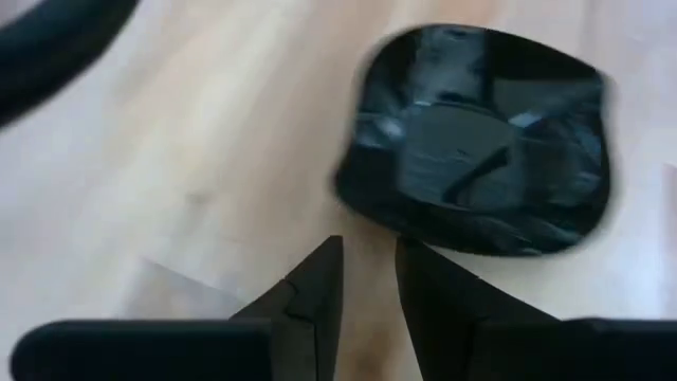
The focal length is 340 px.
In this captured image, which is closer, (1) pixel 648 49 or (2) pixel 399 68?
(2) pixel 399 68

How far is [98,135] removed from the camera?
0.404 ft

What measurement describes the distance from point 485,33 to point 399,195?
7.5 centimetres

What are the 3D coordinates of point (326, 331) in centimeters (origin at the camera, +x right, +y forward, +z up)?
(-0.3, 6.9, -2.8)

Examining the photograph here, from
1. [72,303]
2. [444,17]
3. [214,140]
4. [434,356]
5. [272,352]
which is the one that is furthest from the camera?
[444,17]

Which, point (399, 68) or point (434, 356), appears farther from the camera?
point (399, 68)

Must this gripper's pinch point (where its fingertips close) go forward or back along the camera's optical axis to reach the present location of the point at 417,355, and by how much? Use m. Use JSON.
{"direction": "back", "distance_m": 0.022}

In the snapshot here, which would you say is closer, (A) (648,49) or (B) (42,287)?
(B) (42,287)

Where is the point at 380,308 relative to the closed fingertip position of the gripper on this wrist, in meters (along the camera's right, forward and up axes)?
(0.003, 0.004, -0.019)

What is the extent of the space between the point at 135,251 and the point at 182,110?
0.179ft

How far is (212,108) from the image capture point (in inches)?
5.21

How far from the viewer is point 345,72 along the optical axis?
14.5 cm

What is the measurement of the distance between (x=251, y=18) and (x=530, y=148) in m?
0.125

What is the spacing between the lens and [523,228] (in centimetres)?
10.3

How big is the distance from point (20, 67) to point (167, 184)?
6.6 cm

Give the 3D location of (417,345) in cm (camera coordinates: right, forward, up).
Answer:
(1.9, 8.7, -3.9)

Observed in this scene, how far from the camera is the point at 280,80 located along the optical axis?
0.140 metres

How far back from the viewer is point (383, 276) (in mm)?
117

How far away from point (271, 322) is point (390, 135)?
0.082 meters

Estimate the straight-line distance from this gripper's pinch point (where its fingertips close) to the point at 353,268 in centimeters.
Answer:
1.1

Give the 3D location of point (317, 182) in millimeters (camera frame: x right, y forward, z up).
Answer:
(-8, 127, 4)

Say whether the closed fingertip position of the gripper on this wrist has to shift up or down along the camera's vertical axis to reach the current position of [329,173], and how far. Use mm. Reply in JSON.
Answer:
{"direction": "up", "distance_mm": 27}

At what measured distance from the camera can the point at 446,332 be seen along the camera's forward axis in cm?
6.9

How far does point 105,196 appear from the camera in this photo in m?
0.116

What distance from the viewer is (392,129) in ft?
0.358

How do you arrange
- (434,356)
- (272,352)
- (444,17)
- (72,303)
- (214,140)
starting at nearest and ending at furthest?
(272,352), (434,356), (72,303), (214,140), (444,17)

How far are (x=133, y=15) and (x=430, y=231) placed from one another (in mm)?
150
